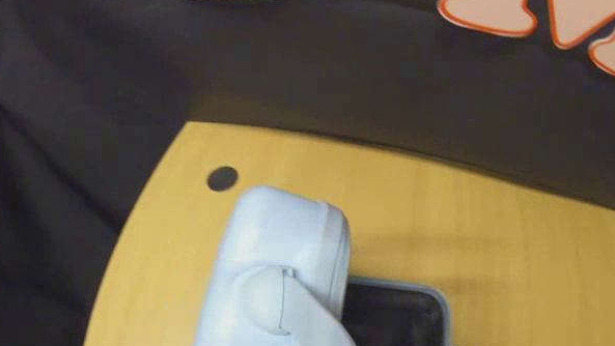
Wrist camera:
<question>Where along the depth axis is the spot at pixel (x=339, y=28), counting from the camera? A rough figure will do.</question>
<answer>0.39m</answer>
<question>Of the spot at pixel (x=505, y=175) and the spot at pixel (x=587, y=298), which has the smaller depth?</question>
<answer>the spot at pixel (x=587, y=298)</answer>
<question>Distance, the spot at pixel (x=339, y=28) to the spot at pixel (x=218, y=199)? A rough figure will do.</question>
<answer>0.35m</answer>
<question>How far back from the lens is the spot at pixel (x=251, y=107)? A rough figure will do.</question>
<answer>0.57m</answer>
<question>How much distance separates the camera from the spot at pixel (x=332, y=112)? A rough figure will do.</question>
<answer>0.54m</answer>
